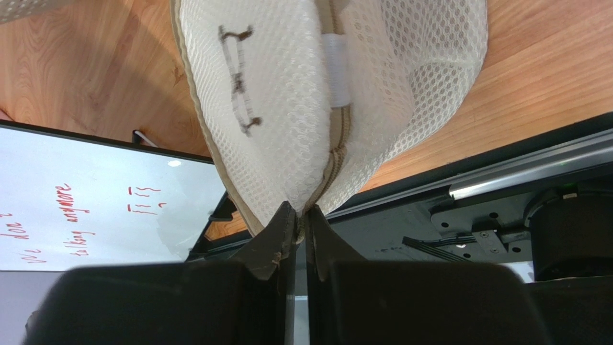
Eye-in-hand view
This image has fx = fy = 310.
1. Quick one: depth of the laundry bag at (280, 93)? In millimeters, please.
130 millimeters
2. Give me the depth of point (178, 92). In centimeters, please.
33.9 centimeters
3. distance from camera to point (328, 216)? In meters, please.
0.363 meters
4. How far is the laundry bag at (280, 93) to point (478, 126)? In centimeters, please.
16.0 centimeters
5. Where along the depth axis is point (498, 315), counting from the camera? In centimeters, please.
3.0 centimeters
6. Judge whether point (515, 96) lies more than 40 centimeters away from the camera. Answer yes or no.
no
